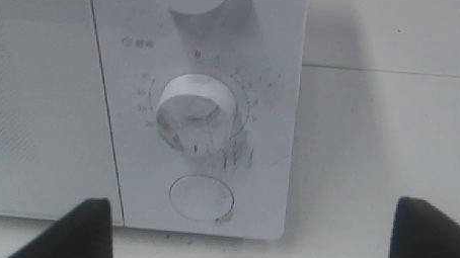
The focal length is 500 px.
Q1. Tell me how far into the scene the microwave sits, measured from the camera. Use cm.
A1. 22.5

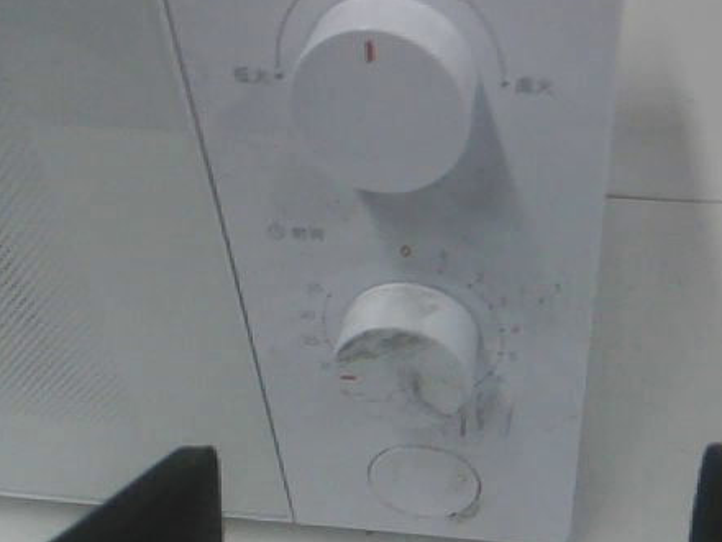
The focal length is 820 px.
Q2. Tell me how far into the scene the microwave sits, measured from the camera. Use cm.
A2. 19.4

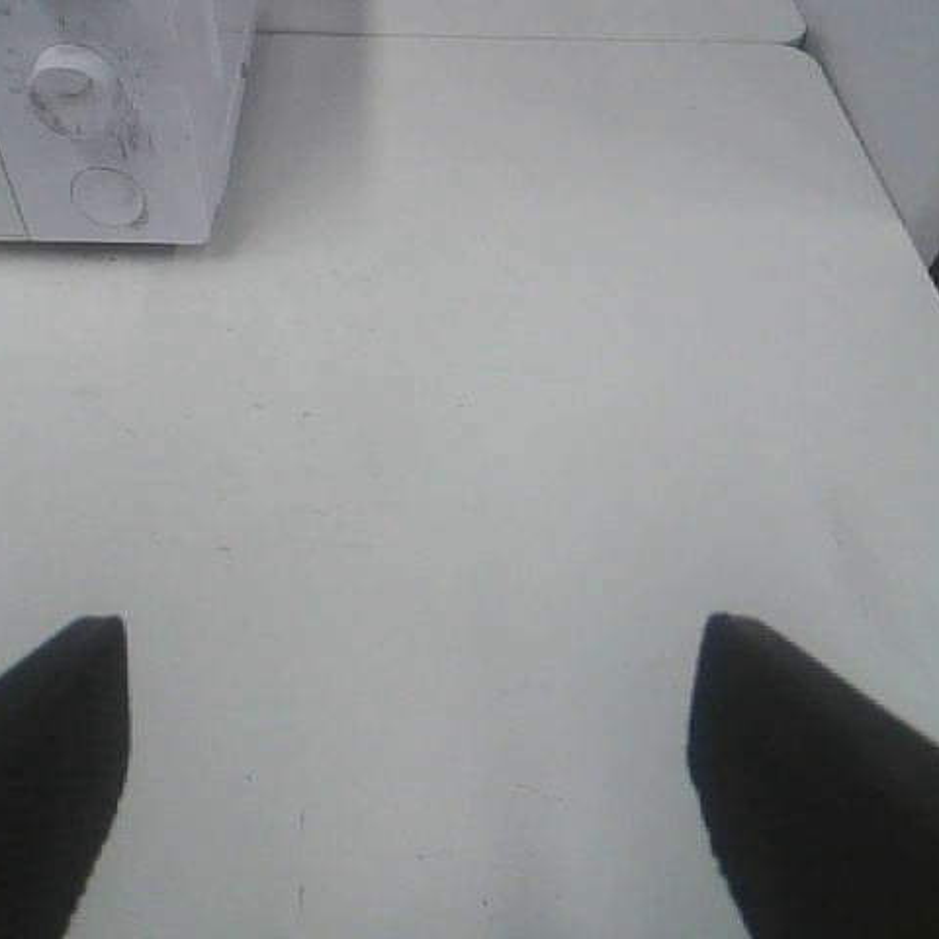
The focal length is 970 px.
Q3. Tell me how far into the scene the round button located at x=108, y=196 sits, measured from the camera. Use cm.
A3. 48.6

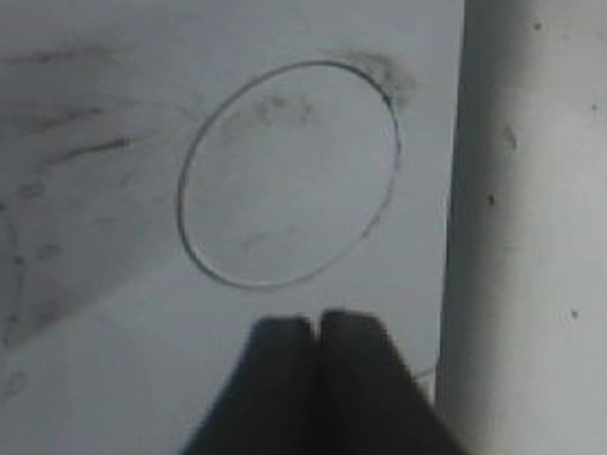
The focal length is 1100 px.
Q4. Tell me how far into the scene the round button located at x=289, y=174 sits, measured from the camera. Use cm.
A4. 15.3

